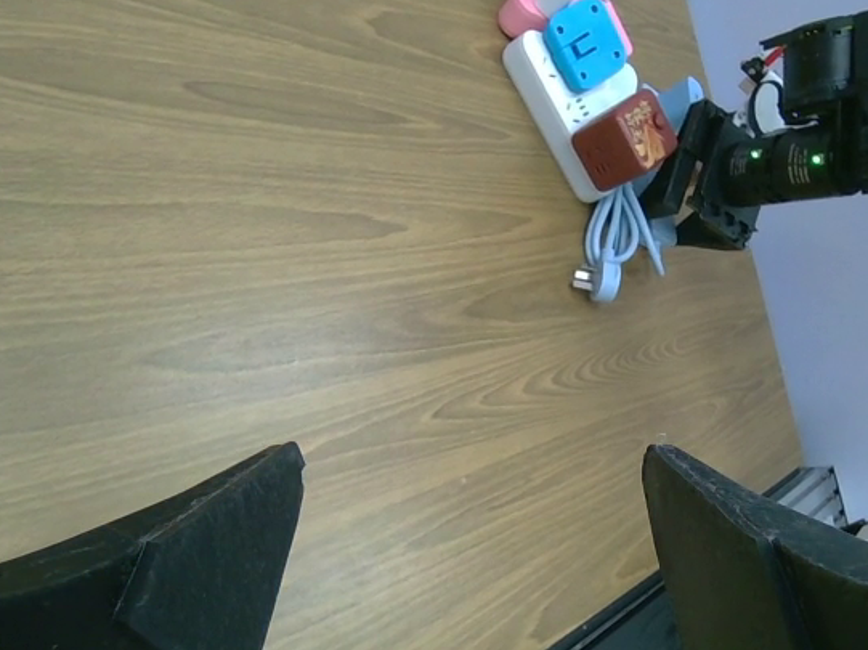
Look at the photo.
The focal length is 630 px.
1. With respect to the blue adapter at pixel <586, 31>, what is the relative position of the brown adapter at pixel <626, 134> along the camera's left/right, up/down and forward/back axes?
Right: 2.8 centimeters, down: 9.6 centimeters, back: 2.5 centimeters.
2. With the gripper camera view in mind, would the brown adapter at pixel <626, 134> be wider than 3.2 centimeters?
Yes.
